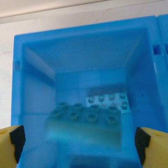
depth margin the spot at pixel (32, 91) over the spot at pixel (19, 145) = 0.072 m.
distance the spot at pixel (147, 108) to the spot at pixel (12, 145) = 0.137 m.
the spot at pixel (12, 145) depth from viewpoint = 0.076 m.
the spot at pixel (153, 53) z-depth = 0.132 m.
range to the spot at pixel (46, 42) = 0.149 m.
